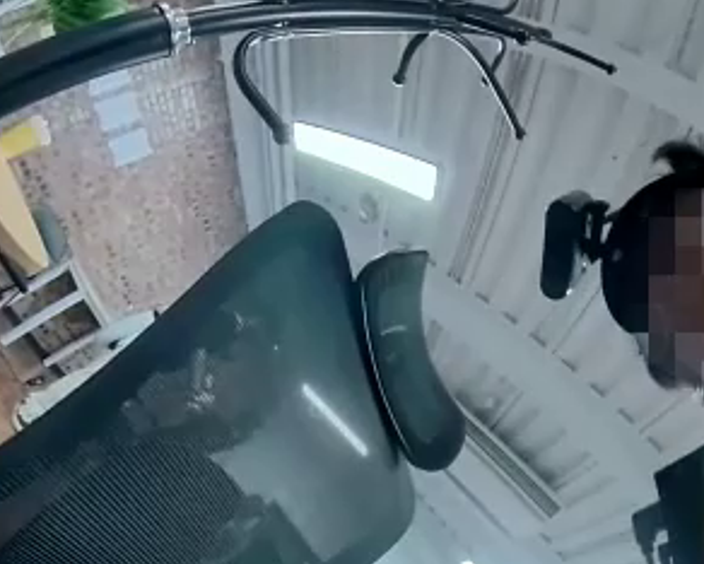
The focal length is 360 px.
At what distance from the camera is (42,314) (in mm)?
1867

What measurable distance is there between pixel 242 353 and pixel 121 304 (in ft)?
9.79

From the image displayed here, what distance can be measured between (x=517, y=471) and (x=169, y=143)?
11.271ft

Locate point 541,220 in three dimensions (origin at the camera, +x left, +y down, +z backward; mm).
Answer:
(-1027, -372, -2013)

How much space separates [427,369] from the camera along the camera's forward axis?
0.55 m

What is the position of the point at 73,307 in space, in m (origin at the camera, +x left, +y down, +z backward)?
(2.066, 0.062, -2.279)

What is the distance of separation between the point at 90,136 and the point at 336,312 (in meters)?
2.57

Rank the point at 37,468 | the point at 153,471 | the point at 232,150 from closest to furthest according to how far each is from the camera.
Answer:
1. the point at 37,468
2. the point at 153,471
3. the point at 232,150

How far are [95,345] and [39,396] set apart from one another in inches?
48.40

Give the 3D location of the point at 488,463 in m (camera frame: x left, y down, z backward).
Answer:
(-1.040, 1.248, -2.378)

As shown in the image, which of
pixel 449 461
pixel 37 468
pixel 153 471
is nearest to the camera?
pixel 37 468

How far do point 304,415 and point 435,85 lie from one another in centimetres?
226.5

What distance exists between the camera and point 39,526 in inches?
5.85

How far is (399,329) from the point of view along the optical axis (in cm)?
48.2

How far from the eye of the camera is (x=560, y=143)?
179.3cm

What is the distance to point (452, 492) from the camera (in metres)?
2.95

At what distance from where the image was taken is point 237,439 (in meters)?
0.29

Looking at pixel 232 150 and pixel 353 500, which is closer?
pixel 353 500

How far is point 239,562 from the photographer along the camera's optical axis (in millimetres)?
269

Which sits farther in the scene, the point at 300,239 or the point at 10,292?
the point at 10,292

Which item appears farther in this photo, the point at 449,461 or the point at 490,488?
the point at 490,488

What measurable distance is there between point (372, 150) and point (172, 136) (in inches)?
60.61

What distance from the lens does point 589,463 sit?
6.842 ft
